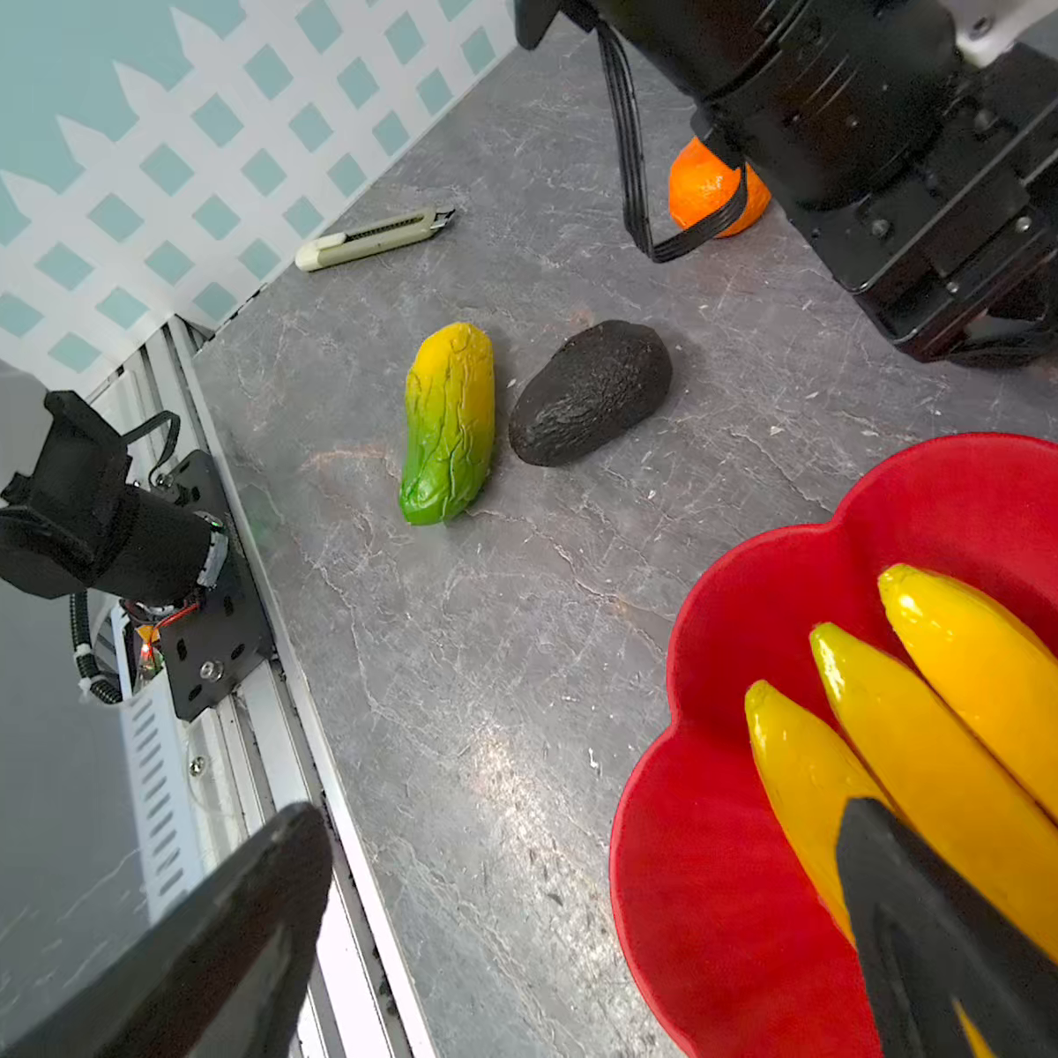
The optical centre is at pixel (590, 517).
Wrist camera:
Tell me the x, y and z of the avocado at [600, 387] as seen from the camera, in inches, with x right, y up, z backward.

[0.3, 2.2, -11.6]

